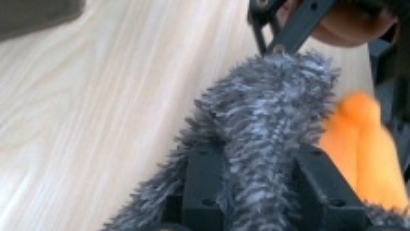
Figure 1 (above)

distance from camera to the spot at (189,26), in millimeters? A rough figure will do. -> 360
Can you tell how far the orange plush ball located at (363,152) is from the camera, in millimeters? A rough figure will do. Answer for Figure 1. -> 146
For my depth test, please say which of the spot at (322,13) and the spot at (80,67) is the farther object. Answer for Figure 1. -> spot at (80,67)
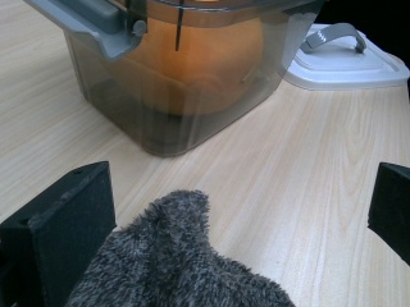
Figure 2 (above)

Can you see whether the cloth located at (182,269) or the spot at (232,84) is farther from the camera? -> spot at (232,84)
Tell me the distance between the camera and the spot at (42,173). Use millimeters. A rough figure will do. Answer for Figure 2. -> 203
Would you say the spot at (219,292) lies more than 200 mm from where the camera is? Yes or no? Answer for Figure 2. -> no
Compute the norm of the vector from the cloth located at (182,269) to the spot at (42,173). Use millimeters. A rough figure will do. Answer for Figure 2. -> 136
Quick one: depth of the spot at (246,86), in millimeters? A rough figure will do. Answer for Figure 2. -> 245
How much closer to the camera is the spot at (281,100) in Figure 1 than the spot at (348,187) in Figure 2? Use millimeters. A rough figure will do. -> 124
